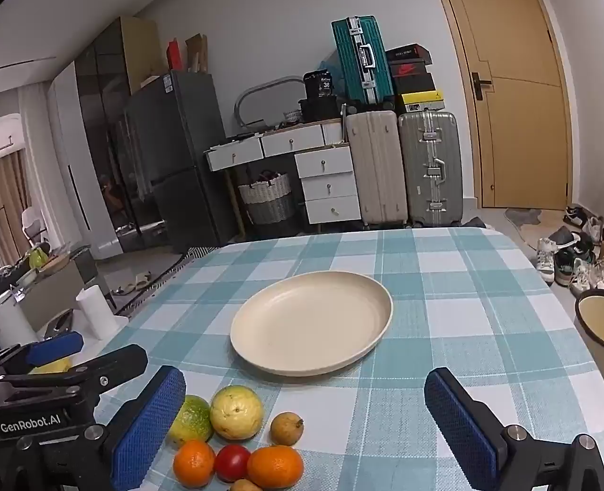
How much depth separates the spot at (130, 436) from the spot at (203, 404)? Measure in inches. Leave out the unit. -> 7.3
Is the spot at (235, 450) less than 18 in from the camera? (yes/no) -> yes
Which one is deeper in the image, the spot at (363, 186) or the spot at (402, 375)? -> spot at (363, 186)
